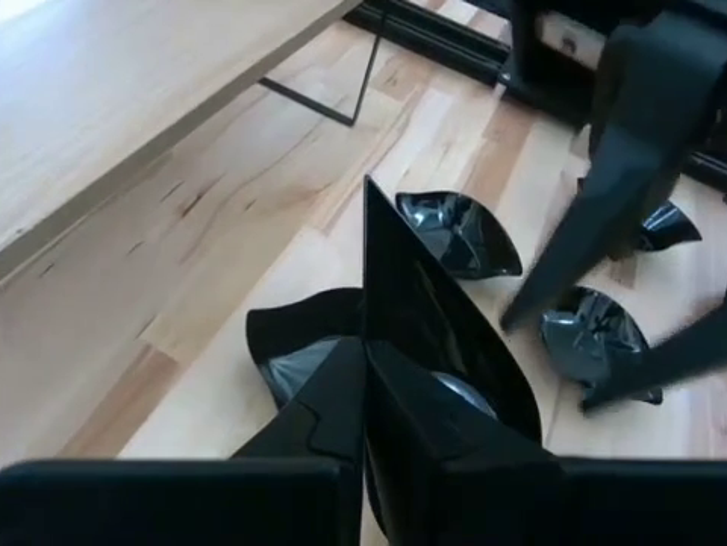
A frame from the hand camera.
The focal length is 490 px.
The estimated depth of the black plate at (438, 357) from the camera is 12.3 centimetres.
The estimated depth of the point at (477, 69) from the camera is 58.4 centimetres.
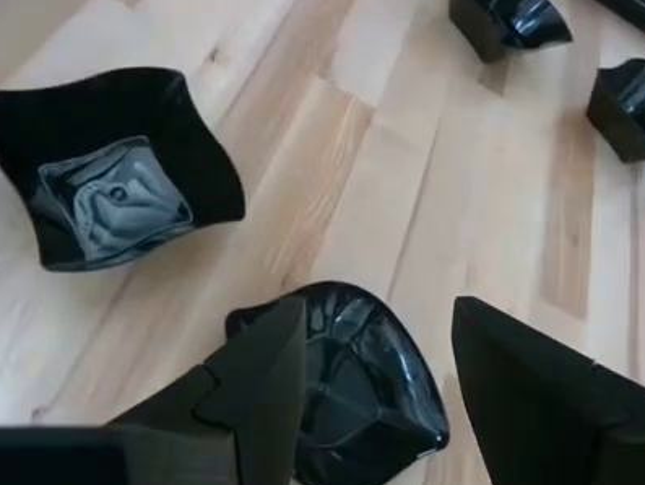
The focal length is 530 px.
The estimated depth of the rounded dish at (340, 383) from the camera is 22.9 centimetres.
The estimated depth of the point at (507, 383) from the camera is 8.0 centimetres.
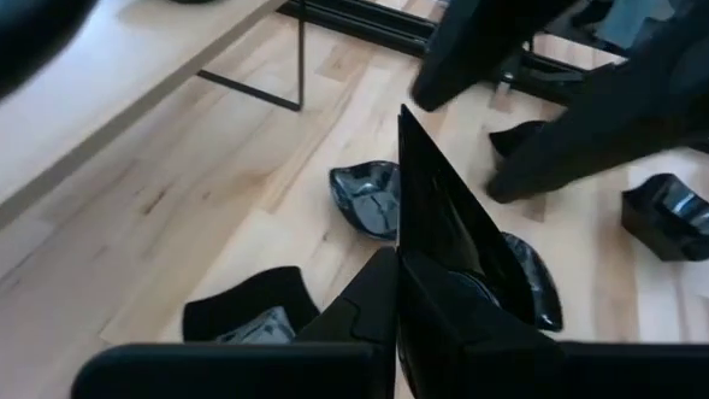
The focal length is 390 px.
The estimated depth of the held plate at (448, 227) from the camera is 11.4 centimetres.
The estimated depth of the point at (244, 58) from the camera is 50.6 centimetres.
